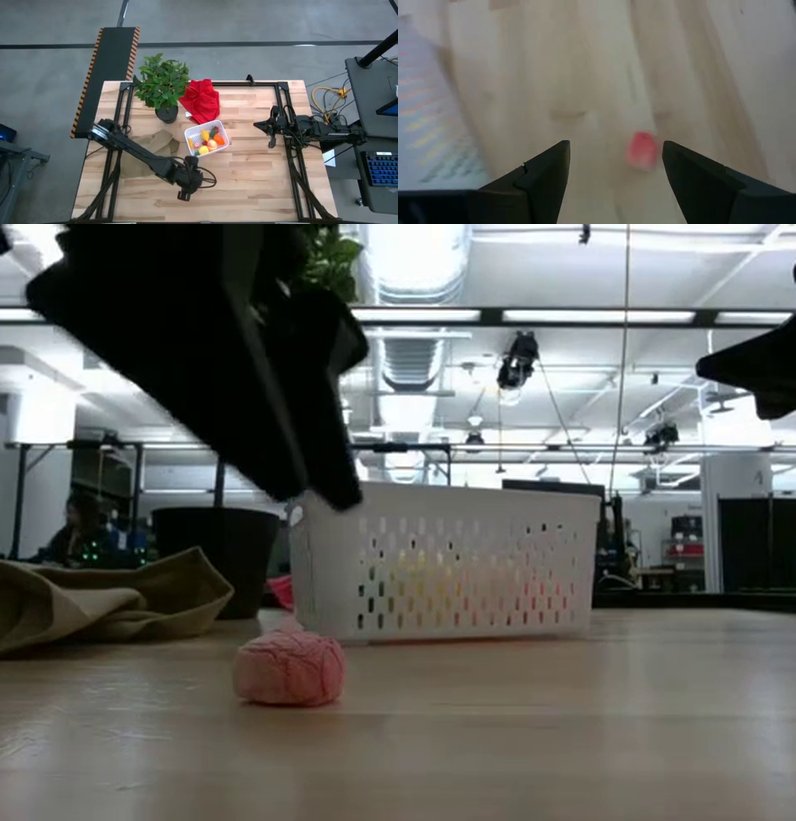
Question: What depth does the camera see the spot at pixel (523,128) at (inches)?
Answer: roughly 9.2 inches

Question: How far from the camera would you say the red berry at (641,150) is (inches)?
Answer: roughly 8.6 inches

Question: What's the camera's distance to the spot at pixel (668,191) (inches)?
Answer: roughly 8.2 inches

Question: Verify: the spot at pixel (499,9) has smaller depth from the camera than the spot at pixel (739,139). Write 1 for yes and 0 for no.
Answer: 0

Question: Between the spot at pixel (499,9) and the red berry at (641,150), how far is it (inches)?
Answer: roughly 10.2 inches

